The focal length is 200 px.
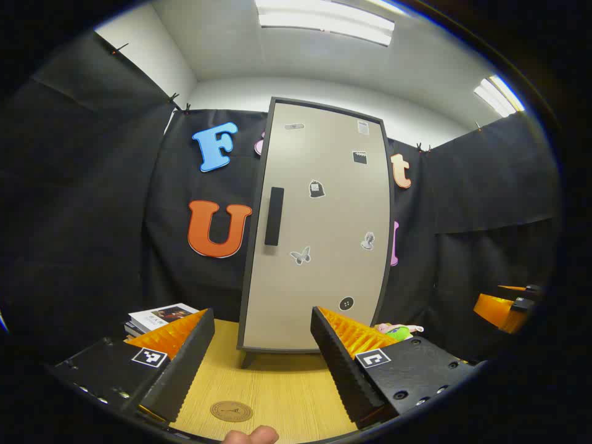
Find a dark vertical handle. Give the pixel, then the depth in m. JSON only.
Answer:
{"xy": [274, 216], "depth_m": 0.441}

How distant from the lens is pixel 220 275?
812 millimetres

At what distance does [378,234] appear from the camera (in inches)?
19.28

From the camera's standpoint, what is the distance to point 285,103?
1.625ft

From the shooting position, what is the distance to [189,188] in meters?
0.852

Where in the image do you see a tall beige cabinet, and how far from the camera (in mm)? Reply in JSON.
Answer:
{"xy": [316, 234], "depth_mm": 461}

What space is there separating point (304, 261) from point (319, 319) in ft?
1.045

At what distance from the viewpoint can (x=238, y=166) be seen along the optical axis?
0.930 metres

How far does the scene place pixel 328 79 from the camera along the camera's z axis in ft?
4.101

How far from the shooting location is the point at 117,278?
0.578 m

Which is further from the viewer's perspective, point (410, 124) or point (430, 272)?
point (410, 124)

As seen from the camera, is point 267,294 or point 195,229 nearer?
point 267,294

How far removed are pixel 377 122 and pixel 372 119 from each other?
0.018 meters

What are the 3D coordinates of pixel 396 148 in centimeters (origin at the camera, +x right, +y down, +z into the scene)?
(65.7, -52.2, 106.1)

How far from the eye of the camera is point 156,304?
73.4 centimetres

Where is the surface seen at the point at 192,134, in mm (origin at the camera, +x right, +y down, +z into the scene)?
(-560, -561, 888)

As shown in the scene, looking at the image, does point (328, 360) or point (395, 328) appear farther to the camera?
point (395, 328)

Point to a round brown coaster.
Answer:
(232,411)

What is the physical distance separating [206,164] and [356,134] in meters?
0.747

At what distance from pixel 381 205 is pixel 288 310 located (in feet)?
1.272
